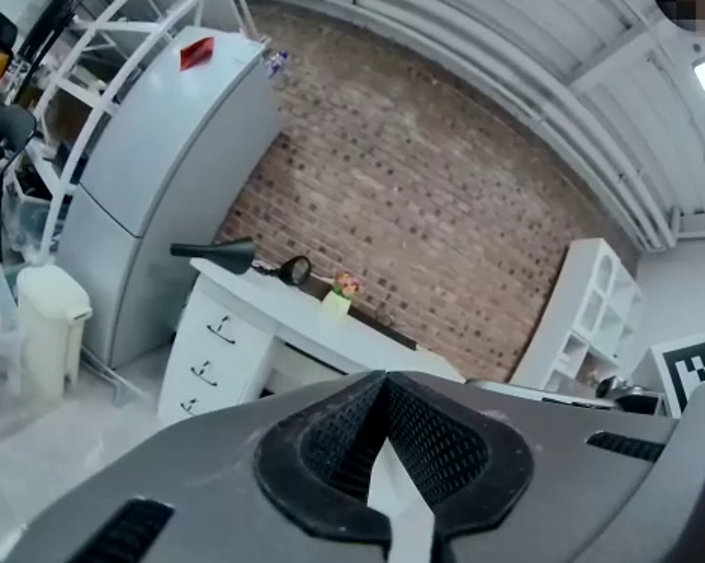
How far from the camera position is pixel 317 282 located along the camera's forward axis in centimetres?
109.0

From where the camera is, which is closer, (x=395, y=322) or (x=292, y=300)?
(x=292, y=300)

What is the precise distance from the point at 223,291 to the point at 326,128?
1.051m

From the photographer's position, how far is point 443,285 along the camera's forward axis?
1.259m

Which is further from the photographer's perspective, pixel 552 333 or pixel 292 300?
pixel 552 333

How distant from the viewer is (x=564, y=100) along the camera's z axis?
0.794 meters

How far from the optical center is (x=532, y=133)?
1161 millimetres

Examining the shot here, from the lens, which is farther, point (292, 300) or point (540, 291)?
point (540, 291)

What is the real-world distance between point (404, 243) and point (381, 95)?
0.945 m

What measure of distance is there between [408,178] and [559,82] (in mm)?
1189

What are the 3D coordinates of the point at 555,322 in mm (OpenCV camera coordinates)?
(1262, 293, 1114)

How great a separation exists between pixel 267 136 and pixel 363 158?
1.759 feet

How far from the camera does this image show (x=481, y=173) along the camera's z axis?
119.2cm

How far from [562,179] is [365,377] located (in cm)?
206.9

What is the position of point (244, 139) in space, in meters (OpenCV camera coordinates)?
(-0.505, -0.630, 0.885)

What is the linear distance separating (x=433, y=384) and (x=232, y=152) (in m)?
1.147

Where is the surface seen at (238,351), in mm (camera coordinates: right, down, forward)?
(-380, 236, 725)

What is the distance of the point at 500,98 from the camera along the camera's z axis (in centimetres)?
112.6

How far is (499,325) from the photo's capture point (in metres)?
1.290

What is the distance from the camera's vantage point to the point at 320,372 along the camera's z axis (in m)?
1.219

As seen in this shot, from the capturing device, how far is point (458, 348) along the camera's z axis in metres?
1.298
